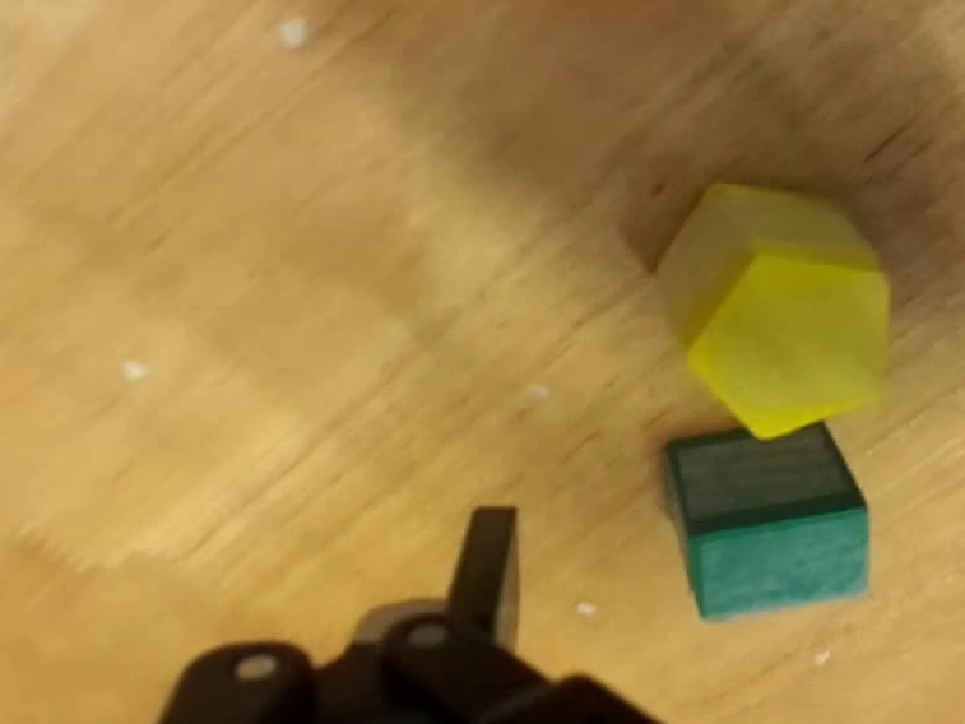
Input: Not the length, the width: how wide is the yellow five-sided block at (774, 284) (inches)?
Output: Roughly 1.5 inches
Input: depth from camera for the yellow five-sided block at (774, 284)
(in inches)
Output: Roughly 6.4 inches
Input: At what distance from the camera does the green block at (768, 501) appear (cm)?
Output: Roughly 20.7 centimetres
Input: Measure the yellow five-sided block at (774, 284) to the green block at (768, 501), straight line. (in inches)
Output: Roughly 2.4 inches
